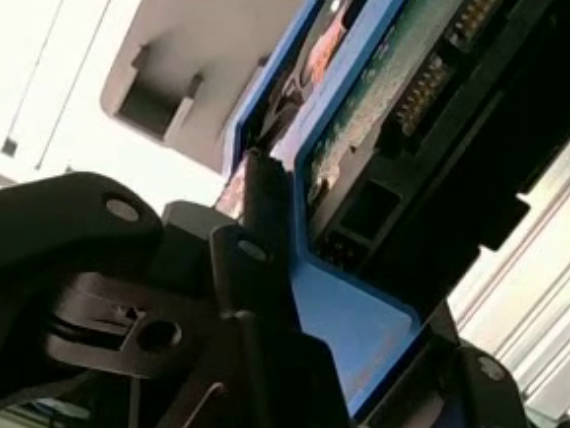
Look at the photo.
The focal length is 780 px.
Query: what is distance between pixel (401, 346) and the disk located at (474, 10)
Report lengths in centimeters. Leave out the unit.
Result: 5.6
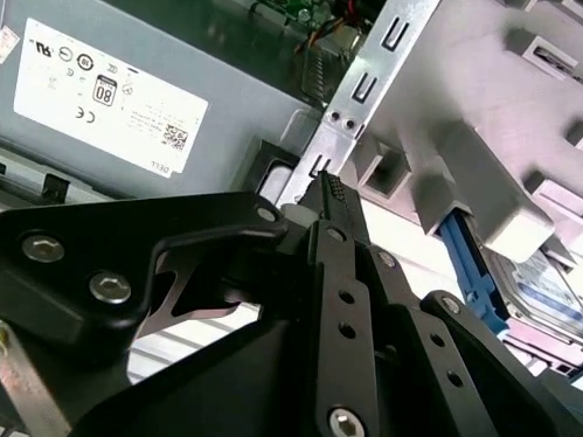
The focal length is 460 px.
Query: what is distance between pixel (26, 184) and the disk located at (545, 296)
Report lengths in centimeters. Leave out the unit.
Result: 30.4
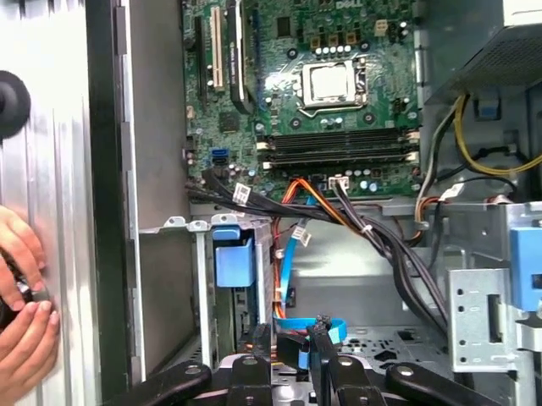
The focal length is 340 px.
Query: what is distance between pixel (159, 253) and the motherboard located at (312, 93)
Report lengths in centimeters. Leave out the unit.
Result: 22.0
